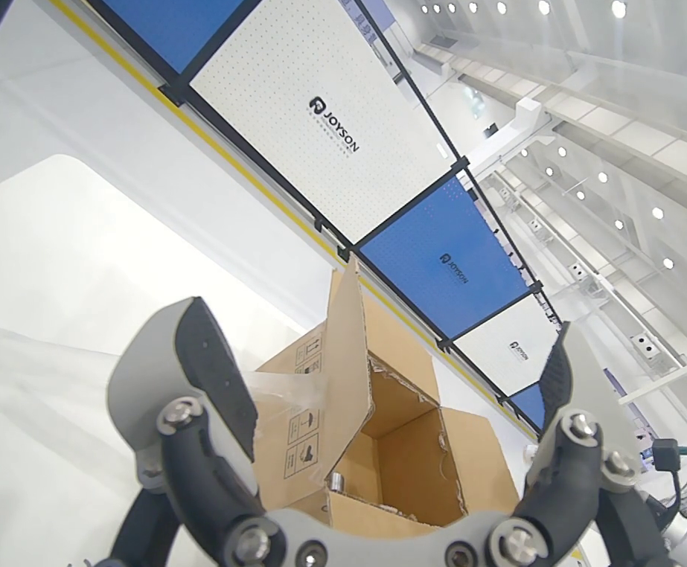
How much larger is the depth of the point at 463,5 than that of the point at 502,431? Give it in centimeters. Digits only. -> 349
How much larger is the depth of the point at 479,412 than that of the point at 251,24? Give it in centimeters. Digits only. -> 120
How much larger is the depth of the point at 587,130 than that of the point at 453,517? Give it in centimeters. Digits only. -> 548
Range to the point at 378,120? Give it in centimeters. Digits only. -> 231
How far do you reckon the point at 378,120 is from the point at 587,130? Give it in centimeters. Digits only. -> 578
